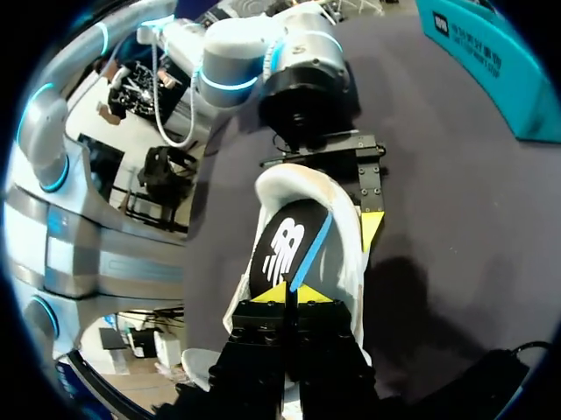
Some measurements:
Next: the black insole at pixel [280, 249] or the point at [165, 206], which is closer to the camera? Tell me briefly.
I'd say the black insole at pixel [280, 249].
Which is closer to the camera if you compare the point at [188, 173] and the point at [323, 229]? Tell me briefly.
The point at [323, 229], by the look of it.
Between the point at [285, 157] and the point at [195, 167], which is nearer the lens? Tell me briefly.
The point at [285, 157] is the nearer one.
Give the depth of the point at [208, 170] relative to the camera. No need to be exact. Tell me briefly.
The point at [208, 170] sits about 0.4m away.
the depth at the point at [163, 209]? No need to be exact. Tell me briefly.
About 2.2m from the camera.
How distant is the point at [163, 209] from the black insole at pixel [280, 249]? No need to be exact. Tell me briefly.
My estimate is 2.8m.
what is distance between the point at [323, 229] and the point at [285, 157]
No need to be exact. Tell me briefly.
About 0.1m, straight-line.
